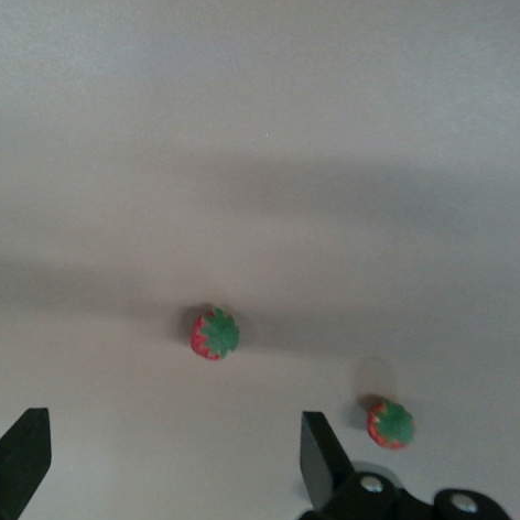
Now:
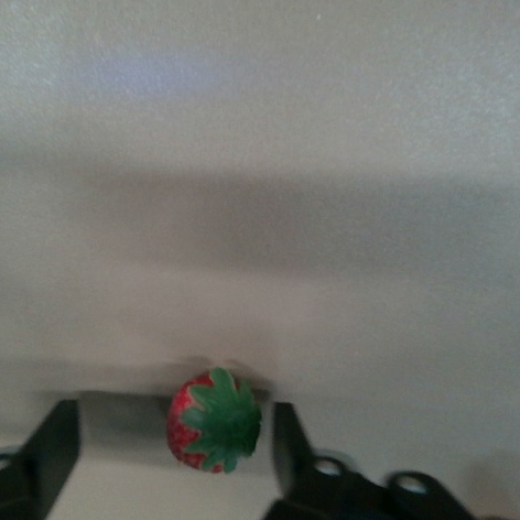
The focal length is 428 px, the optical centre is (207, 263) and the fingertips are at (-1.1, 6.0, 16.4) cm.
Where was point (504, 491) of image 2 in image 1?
[375, 378]
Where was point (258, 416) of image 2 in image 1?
[238, 333]
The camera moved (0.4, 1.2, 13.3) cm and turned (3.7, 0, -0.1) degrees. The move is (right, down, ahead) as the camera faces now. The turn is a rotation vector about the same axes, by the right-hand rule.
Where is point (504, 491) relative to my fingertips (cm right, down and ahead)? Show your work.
In image 1: (375, 378)
Lens distortion: small
Corrected for the turn = (375, 378) rotated by (-3.7, 0, 0.1) degrees = (378, 409)
Shift in x = 378 − 504 = -126 px
Pixels from centre = 378 − 207 = 171 px
Depth = (focal length × move right − pixels from centre × move ahead) ÷ shift = (428 × 0.4 − 171 × 13.3) ÷ (-126) = (171.2 − 2274.3) ÷ (-126) = -2103.1 ÷ (-126) = 16.7 cm
Right of the camera ≈ 11.7 cm
Down from the camera ≈ 9.0 cm
From the fingertips = (right, down, depth) − fingertips = (11.7, 9.0, 16.7) − (-1.1, 6.0, 16.4) = (12.8, 3.0, 0.3) cm
Would closing now pinch that exact spot? no
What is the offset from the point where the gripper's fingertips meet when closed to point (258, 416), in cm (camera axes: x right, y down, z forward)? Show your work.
In image 1: (238, 333)
Lens distortion: small
Corrected for the turn = (238, 333) rotated by (-3.7, 0, 0.1) degrees = (238, 362)
Shift in y = 362 − 416 = -54 px
Pixels from centre = 362 − 263 = 99 px
Depth = (focal length × move down − pixels from centre × move ahead) ÷ shift = (428 × 1.2 − 99 × 13.3) ÷ (-54) = (513.6 − 1316.7) ÷ (-54) = -803.1 ÷ (-54) = 14.9 cm
Right of the camera = (x − centre x) × depth ÷ focal length = (258 − 207) × 14.9 ÷ 428 = 1.8 cm
Down from the camera = (y − centre y) × depth ÷ focal length = (416 − 263) × 14.9 ÷ 428 = 5.3 cm
From the fingertips = (right, down, depth) − fingertips = (1.8, 5.3, 14.9) − (-1.1, 6.0, 16.4) = (2.9, -0.7, -1.5) cm
Would closing now pinch that exact spot? maybe
